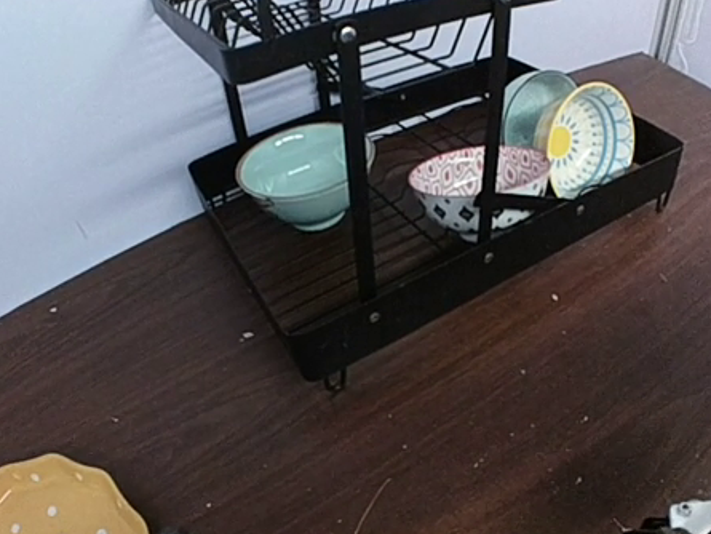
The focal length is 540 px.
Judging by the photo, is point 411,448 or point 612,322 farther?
point 612,322

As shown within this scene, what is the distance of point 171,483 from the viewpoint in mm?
341

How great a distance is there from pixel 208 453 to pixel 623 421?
295mm

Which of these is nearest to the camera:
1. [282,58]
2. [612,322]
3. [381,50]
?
[282,58]

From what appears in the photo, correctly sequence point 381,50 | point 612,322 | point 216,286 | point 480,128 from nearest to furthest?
point 612,322 → point 216,286 → point 381,50 → point 480,128

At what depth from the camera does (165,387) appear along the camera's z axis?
39.7 centimetres

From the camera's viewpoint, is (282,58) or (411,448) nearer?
(282,58)

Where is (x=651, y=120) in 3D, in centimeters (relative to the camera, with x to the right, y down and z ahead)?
(37.4, -19.3, 60.0)

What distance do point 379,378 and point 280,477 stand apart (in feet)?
0.333

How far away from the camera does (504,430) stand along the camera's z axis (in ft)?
1.127

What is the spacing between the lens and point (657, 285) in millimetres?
413

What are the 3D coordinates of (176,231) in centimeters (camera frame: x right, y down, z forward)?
(-18.2, -3.7, 52.6)

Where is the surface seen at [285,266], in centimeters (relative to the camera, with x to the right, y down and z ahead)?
(-6.1, -0.1, 46.8)

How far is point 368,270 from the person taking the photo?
1.083ft

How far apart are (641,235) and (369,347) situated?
0.286m

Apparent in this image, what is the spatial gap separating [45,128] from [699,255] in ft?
1.996

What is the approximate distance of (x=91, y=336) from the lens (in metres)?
0.442

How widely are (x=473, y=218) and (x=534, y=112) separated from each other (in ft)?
0.550

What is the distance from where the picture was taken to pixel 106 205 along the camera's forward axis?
0.492 metres

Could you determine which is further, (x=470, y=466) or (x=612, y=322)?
(x=612, y=322)

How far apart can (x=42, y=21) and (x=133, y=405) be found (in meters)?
0.318

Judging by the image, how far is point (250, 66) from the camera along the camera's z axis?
224 millimetres

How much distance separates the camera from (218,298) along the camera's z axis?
45.6cm
